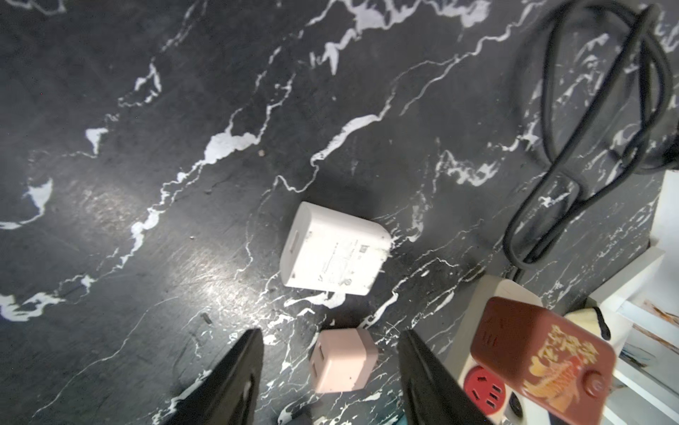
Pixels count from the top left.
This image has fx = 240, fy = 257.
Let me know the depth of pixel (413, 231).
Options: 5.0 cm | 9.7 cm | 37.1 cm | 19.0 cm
19.0 cm
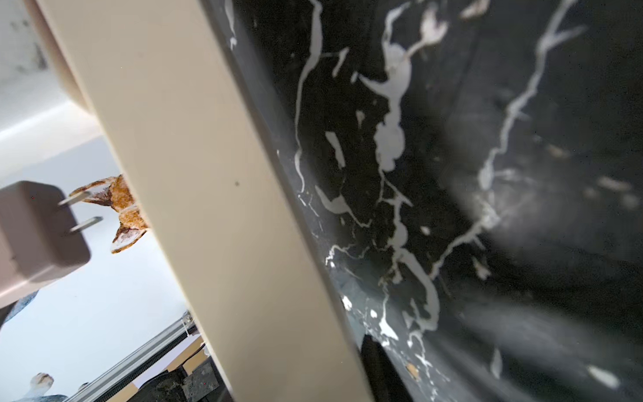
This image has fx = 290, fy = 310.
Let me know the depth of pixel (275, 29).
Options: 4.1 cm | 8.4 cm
8.4 cm
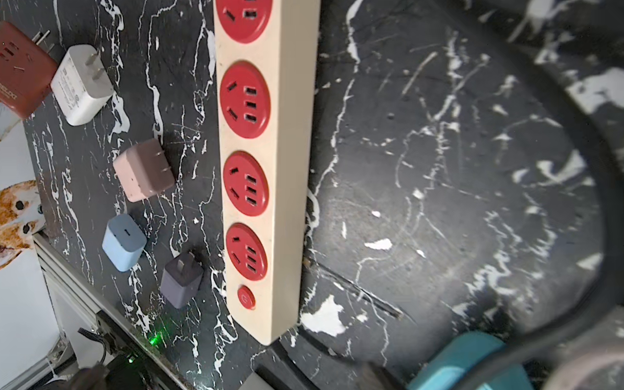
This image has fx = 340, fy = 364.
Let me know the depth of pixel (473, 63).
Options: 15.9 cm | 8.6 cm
15.9 cm
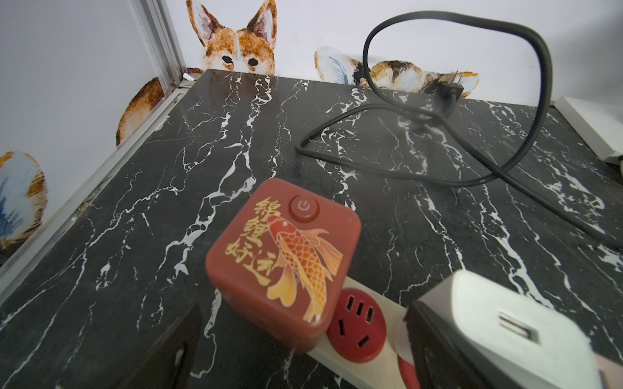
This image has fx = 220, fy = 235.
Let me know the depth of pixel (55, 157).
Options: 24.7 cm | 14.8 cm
24.7 cm
